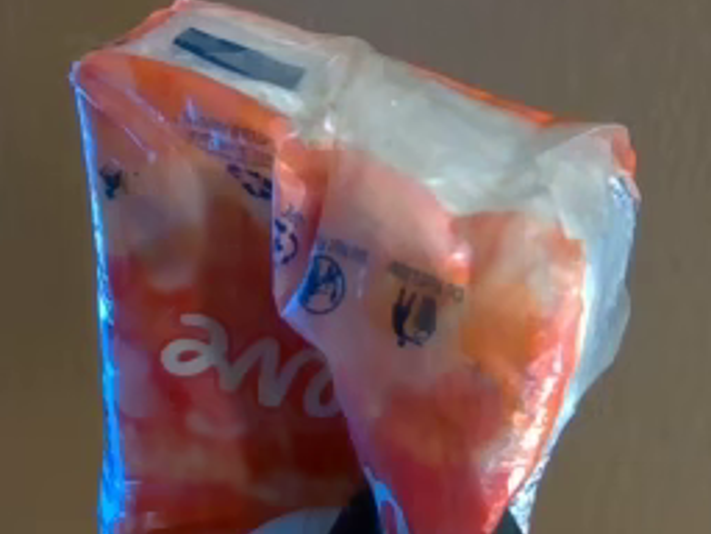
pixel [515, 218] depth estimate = 7.9cm
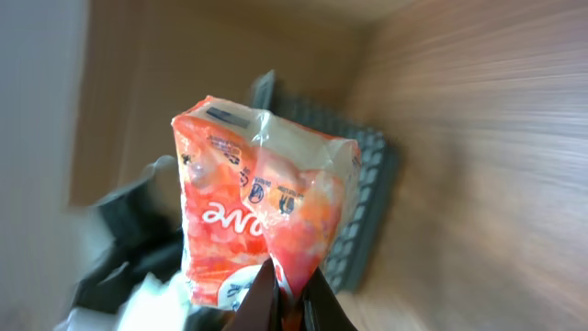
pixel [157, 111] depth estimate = 80.3cm
